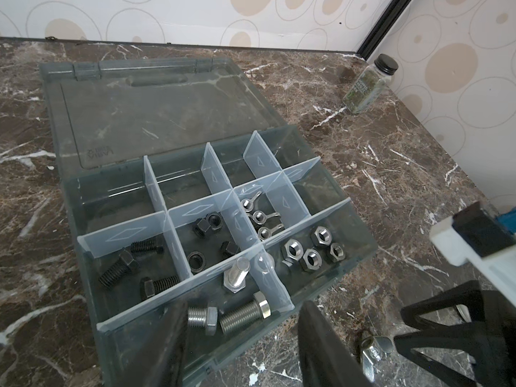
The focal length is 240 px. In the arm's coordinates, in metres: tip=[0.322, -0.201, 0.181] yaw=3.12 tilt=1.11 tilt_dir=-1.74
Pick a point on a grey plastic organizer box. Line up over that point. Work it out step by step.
Grey plastic organizer box: at (184, 125)
Going straight down, the gripper lands at: (187, 346)
Offset right in the picture ≈ -0.038 m
Offset up in the picture ≈ 0.259 m
Picture right, in the arm's axes = (cos(yaw), sin(yaw)) = (cos(3.12), sin(3.12)) = (-1.000, 0.022)
Picture up, in the arm's axes = (-sin(yaw), cos(yaw)) = (-0.022, -1.000)
Move = offset right × picture right + offset up × picture up = -0.038 × (-1.000, 0.022) + 0.259 × (-0.022, -1.000) = (0.032, -0.260) m
Goal = tip + move = (0.322, -0.201) + (0.032, -0.260) = (0.354, -0.461) m
Distance to move = √(0.032² + (-0.260)²) = 0.262 m
Lined up before the move (within 0.02 m)? 0.262 ≥ 0.02, so no
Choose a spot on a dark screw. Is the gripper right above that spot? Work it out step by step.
Dark screw: at (126, 264)
Going straight down, the gripper lands at: (187, 346)
Offset right in the picture ≈ -0.066 m
Offset up in the picture ≈ 0.058 m
Picture right, in the arm's axes = (cos(yaw), sin(yaw)) = (cos(3.12), sin(3.12)) = (-1.000, 0.022)
Picture up, in the arm's axes = (-sin(yaw), cos(yaw)) = (-0.022, -1.000)
Move = offset right × picture right + offset up × picture up = -0.066 × (-1.000, 0.022) + 0.058 × (-0.022, -1.000) = (0.065, -0.059) m
Goal = tip + move = (0.322, -0.201) + (0.065, -0.059) = (0.387, -0.260) m
Distance to move = √(0.065² + (-0.059)²) = 0.088 m
Lined up (within 0.02 m)? 0.088 ≥ 0.02, so no
